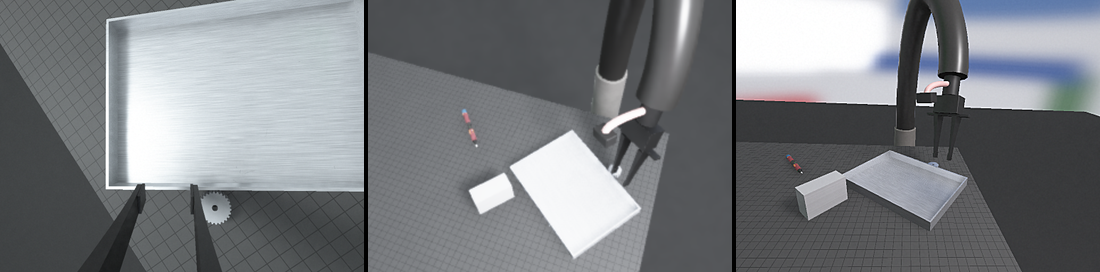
**Range to the tray @ [237, 97]? I need it in millimeters. Digits only.**
192

**From the camera's point of view, is the gear @ [215, 211] more than 80 mm away? Return a boolean.**
true

**What's the camera depth reading for the spot at [65, 106]? I need it in millimeters. Digits only.**
227

**camera to the spot at [33, 36] longer than camera to the spot at [64, 166]? Return a boolean.**
false

**what is distance of the spot at [265, 25] to the camera
I need it in millimeters. Digits only.**
192

